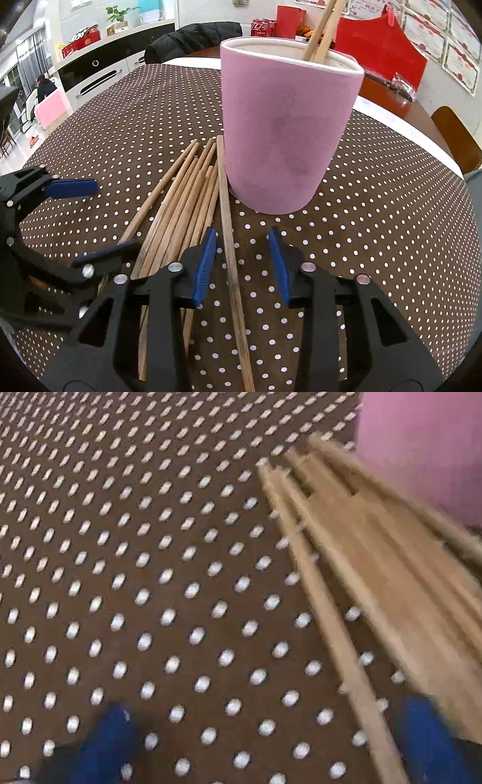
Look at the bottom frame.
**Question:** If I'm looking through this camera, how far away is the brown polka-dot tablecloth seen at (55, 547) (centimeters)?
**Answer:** Somewhere near 16.2 centimeters.

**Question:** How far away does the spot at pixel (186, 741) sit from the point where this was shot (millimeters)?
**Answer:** The spot at pixel (186, 741) sits about 117 millimeters away.

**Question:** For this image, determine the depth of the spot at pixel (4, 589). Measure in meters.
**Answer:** It's 0.151 meters away.

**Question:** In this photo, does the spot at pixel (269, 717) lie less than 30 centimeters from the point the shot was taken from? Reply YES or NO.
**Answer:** YES

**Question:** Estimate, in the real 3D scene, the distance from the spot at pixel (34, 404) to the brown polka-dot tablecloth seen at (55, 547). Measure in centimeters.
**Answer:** roughly 13.9 centimeters

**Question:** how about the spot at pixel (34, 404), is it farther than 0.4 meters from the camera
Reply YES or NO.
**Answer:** NO

